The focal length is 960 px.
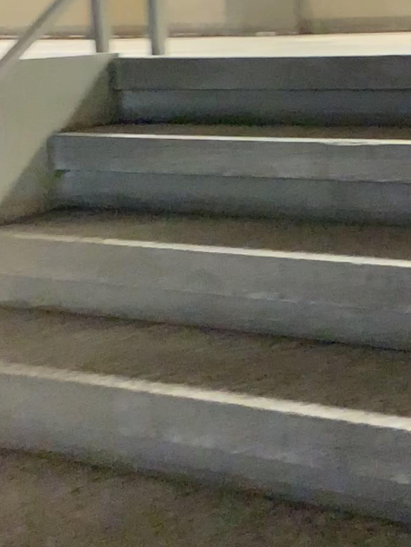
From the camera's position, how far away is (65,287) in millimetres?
1900

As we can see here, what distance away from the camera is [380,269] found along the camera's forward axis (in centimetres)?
158

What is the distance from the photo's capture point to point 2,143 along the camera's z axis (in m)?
2.04

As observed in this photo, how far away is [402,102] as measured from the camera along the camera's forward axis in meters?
2.12

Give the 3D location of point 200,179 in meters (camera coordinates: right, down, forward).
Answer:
(-0.01, -0.20, 2.04)

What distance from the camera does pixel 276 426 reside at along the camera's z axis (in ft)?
4.68

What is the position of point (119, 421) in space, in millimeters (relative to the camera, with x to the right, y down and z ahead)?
(-139, 240, 1577)

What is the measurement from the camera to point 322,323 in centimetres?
168

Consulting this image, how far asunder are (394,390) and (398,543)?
23 centimetres

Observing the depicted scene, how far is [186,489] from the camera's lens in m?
1.55

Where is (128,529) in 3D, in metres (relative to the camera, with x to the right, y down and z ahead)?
(-0.11, 0.38, 1.44)

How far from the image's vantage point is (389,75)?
220 cm

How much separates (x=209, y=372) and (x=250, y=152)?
0.57m

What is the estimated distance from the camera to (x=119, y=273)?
1.83m
